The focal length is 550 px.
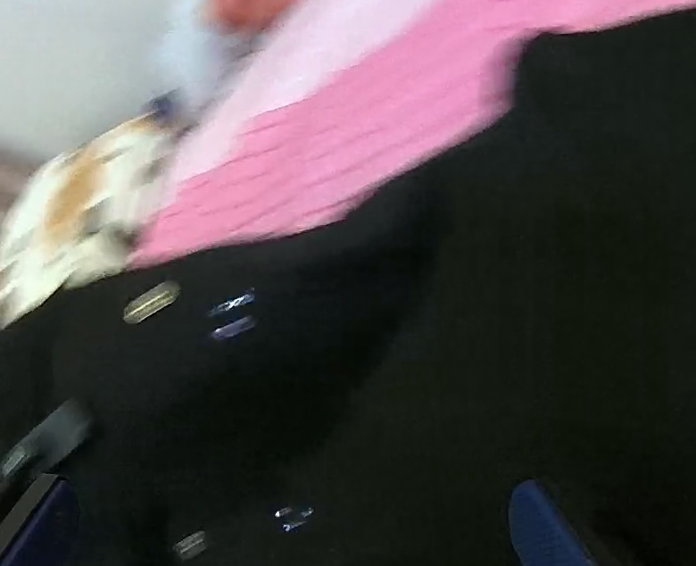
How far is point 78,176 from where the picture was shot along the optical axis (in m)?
0.721

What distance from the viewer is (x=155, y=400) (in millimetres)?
218

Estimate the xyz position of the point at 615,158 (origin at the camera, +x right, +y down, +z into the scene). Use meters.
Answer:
(0.080, -0.038, 0.149)

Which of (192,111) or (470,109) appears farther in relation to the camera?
(192,111)

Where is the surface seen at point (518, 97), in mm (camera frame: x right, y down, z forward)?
(62, -67, 184)

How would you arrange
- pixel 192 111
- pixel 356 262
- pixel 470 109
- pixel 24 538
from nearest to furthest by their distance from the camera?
1. pixel 24 538
2. pixel 356 262
3. pixel 470 109
4. pixel 192 111

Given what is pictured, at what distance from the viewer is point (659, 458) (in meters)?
0.119

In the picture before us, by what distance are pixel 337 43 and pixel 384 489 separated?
1.064ft

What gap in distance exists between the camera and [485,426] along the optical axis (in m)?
0.163

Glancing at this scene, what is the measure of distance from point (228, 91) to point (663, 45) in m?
0.500

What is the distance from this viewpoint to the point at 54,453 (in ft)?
0.749

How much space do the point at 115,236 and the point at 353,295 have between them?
1.735ft

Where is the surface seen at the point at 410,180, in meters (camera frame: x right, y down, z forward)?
(0.025, -0.040, 0.214)

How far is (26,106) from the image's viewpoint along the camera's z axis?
86.9 centimetres

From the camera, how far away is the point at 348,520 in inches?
7.62

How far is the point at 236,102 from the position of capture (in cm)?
53.0

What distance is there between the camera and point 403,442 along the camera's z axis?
0.610 ft

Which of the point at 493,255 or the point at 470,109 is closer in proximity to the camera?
the point at 493,255

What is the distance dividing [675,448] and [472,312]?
82 millimetres

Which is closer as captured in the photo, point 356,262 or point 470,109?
point 356,262

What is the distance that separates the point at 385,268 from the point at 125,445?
14.0 cm

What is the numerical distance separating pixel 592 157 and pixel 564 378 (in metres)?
0.067

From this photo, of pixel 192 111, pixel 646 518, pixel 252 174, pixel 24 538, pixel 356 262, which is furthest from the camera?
pixel 192 111
